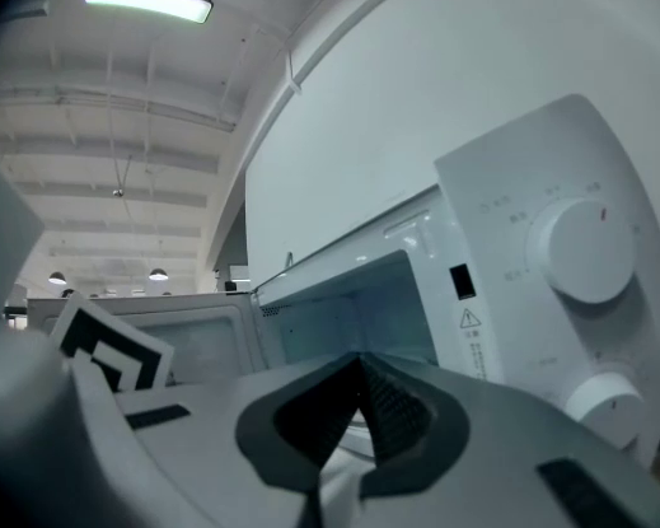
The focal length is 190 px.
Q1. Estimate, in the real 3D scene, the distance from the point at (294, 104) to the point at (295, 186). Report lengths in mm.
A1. roughly 682 mm

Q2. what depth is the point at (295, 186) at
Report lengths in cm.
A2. Somewhere near 97 cm.

